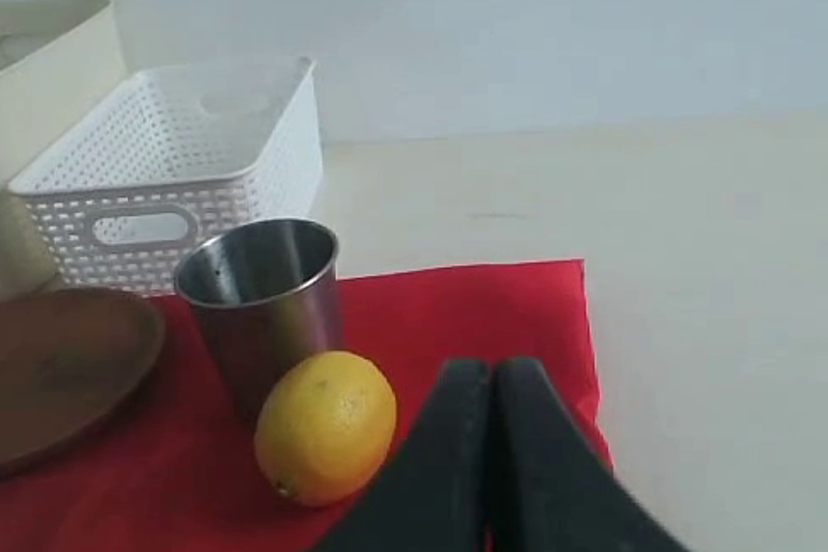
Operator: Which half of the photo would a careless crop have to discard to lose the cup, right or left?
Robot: Left
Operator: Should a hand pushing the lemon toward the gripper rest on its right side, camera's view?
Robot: No
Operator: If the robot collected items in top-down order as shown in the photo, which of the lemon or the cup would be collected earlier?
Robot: The cup
